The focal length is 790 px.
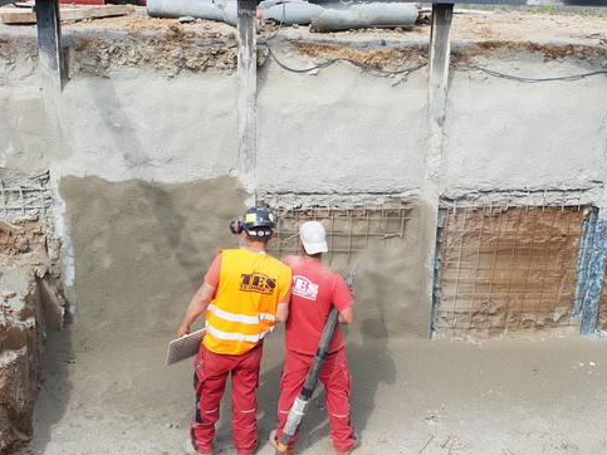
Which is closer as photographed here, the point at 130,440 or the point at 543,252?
the point at 130,440

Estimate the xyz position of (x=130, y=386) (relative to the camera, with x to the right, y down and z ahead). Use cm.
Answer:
(-138, 127, 628)

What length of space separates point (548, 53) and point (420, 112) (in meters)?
1.19

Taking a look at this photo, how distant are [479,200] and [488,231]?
293 mm

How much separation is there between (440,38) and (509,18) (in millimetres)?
3138

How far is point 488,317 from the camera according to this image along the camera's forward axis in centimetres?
699

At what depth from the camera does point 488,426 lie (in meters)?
5.98

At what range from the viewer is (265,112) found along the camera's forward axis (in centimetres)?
623

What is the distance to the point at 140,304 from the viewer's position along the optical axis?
659 centimetres

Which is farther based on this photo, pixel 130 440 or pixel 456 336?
pixel 456 336

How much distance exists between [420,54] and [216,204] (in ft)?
6.80

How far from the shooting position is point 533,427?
236 inches

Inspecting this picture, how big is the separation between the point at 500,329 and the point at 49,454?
12.9 feet

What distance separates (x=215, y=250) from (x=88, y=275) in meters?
1.06

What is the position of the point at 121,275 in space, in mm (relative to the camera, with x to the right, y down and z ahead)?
(-1504, 399, 6490)

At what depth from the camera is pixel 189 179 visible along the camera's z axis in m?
6.31

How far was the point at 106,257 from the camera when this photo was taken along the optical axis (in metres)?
6.44

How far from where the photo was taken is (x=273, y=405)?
6146 mm

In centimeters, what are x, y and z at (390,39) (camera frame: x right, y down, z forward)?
(77, -167, 698)

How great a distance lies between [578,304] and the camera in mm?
7083
